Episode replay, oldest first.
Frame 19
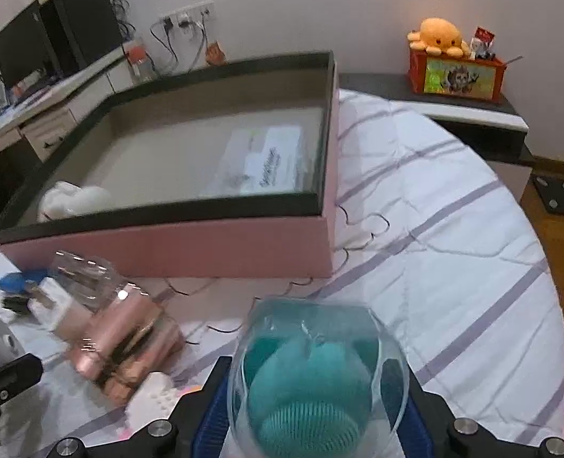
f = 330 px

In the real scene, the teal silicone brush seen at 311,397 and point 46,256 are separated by 23 centimetres, point to point.
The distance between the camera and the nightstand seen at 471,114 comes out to 88 centimetres.
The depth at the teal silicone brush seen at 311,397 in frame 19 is 8 centimetres.
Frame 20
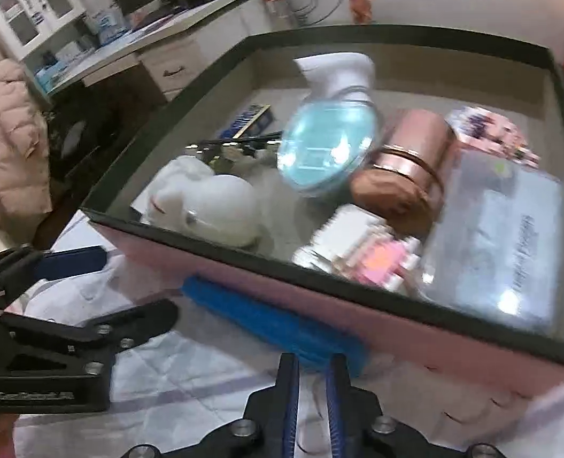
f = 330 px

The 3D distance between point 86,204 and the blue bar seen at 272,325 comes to 16 centimetres.
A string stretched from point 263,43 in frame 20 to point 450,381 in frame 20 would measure 31 centimetres.
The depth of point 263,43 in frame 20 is 29 centimetres.
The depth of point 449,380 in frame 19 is 12 centimetres.
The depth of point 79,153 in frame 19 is 31 centimetres.
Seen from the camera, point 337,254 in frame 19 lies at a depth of 19 centimetres.
